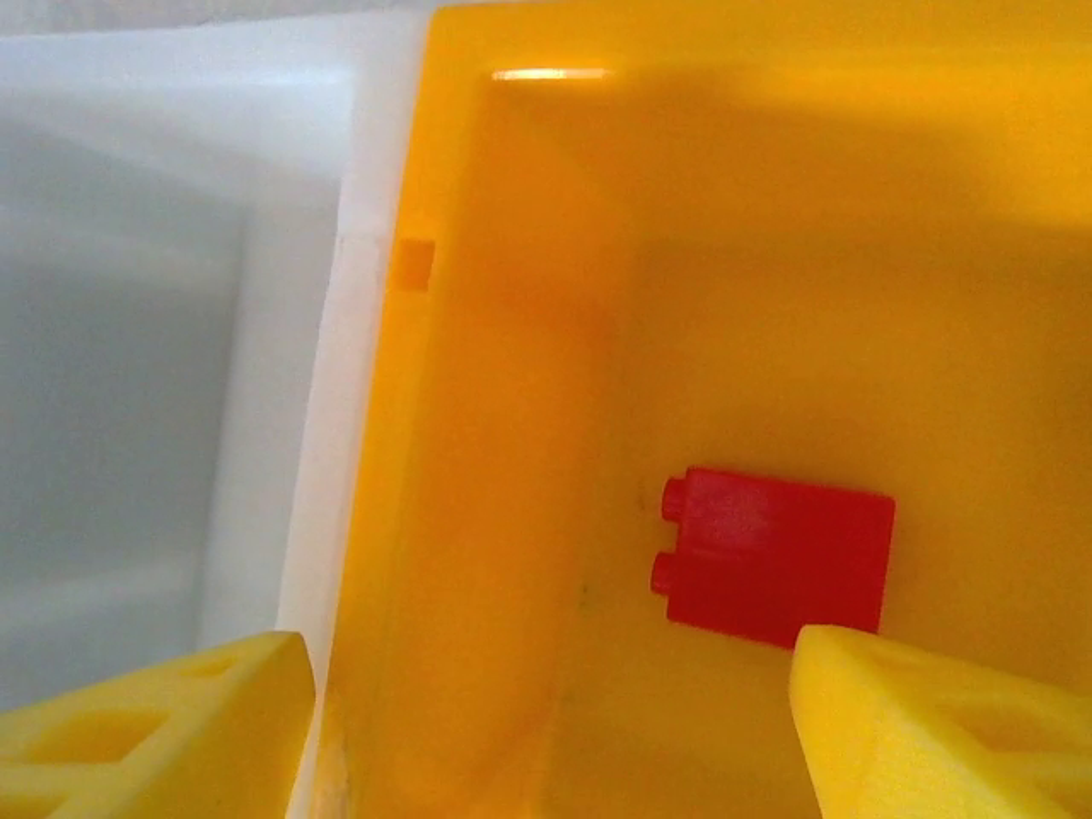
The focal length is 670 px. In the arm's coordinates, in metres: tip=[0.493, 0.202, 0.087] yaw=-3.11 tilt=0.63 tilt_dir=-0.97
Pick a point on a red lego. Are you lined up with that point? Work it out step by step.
Red lego: at (772, 558)
Spot straight below the gripper: (652, 579)
Gap right in the image ≈ 0.027 m
Gap up in the image ≈ 0.007 m
Image right, in the arm's axes = (cos(yaw), sin(yaw)) = (cos(-3.11), sin(-3.11)) = (-1.000, -0.032)
Image up, in the arm's axes = (-sin(yaw), cos(yaw)) = (0.032, -1.000)
Move = gap right · image right + gap up · image up = 0.027 · (-1.000, -0.032) + 0.007 · (0.032, -1.000) = (-0.027, -0.008) m
New position = tip + move = (0.493, 0.202) + (-0.027, -0.008) = (0.466, 0.194) m
Length of the move = √((-0.027)² + (-0.008)²) = 0.028 m
Lined up (within 0.02 m)? 0.028 ≥ 0.02, so no
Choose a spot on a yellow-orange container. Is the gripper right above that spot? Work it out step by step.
Yellow-orange container: at (756, 238)
Spot straight below the gripper: (652, 579)
Gap right in the image ≈ 0.026 m
Gap up in the image ≈ 0.072 m
Image right, in the arm's axes = (cos(yaw), sin(yaw)) = (cos(-3.11), sin(-3.11)) = (-1.000, -0.032)
Image up, in the arm's axes = (-sin(yaw), cos(yaw)) = (0.032, -1.000)
Move = gap right · image right + gap up · image up = 0.026 · (-1.000, -0.032) + 0.072 · (0.032, -1.000) = (-0.024, -0.073) m
New position = tip + move = (0.493, 0.202) + (-0.024, -0.073) = (0.469, 0.129) m
Length of the move = √((-0.024)² + (-0.073)²) = 0.077 m
Lined up (within 0.02 m)? 0.077 ≥ 0.02, so no
